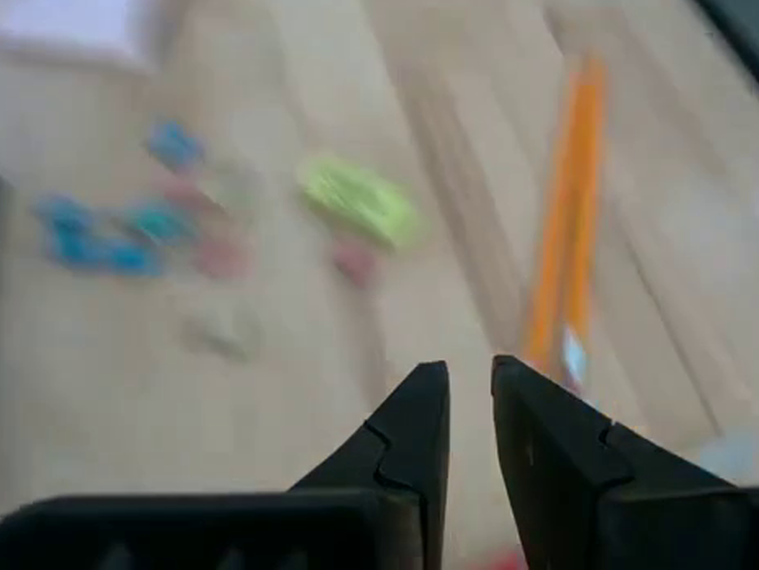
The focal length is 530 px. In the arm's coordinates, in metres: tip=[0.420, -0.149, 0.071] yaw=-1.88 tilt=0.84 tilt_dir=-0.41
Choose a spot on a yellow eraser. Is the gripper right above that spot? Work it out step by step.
Yellow eraser: at (344, 187)
Going straight down, the gripper lands at: (423, 445)
Gap right in the image ≈ -0.032 m
Gap up in the image ≈ 0.103 m
Image right, in the arm's axes = (cos(yaw), sin(yaw)) = (cos(-1.88), sin(-1.88)) = (-0.304, -0.953)
Image up, in the arm's axes = (-sin(yaw), cos(yaw)) = (0.953, -0.304)
Move = gap right · image right + gap up · image up = -0.032 · (-0.304, -0.953) + 0.103 · (0.953, -0.304) = (0.108, -0.001) m
Target = tip + move = (0.420, -0.149) + (0.108, -0.001) = (0.528, -0.150) m
Length of the move = √(0.108² + (-0.001)²) = 0.108 m
Lined up (within 0.02 m)? 0.108 ≥ 0.02, so no
